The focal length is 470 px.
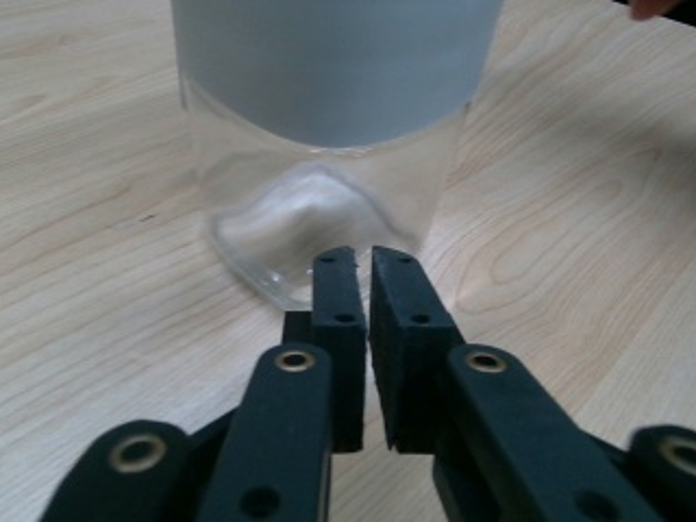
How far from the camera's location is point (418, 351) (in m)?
0.078

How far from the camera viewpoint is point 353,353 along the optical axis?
0.265ft

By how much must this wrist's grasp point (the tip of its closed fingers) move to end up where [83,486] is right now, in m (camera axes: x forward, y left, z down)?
(-0.065, 0.030, 0.017)

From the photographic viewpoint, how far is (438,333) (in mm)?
78

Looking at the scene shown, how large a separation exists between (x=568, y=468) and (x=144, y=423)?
5.0cm

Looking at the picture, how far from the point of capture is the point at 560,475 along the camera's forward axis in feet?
0.168

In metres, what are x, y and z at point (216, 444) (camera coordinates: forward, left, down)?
(0.064, 0.018, 0.025)

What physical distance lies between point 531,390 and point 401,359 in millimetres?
21

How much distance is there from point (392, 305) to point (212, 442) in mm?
38

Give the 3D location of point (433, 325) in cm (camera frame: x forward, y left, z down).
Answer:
(7.8, -1.4, 1.1)

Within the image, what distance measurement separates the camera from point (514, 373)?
0.070m

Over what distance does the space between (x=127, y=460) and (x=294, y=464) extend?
21mm

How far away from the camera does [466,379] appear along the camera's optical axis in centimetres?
6.8

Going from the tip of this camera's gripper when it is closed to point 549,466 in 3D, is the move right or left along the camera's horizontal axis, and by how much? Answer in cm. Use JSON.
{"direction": "right", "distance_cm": 2.0}

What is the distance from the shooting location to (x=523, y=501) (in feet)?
0.163

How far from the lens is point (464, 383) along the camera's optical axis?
0.067 m

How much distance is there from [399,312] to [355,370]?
0.041 feet

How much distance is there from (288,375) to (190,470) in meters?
0.018

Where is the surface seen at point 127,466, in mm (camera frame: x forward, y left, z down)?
(53, 26, 24)

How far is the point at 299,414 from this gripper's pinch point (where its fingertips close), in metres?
0.056

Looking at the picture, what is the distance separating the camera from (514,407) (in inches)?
2.45
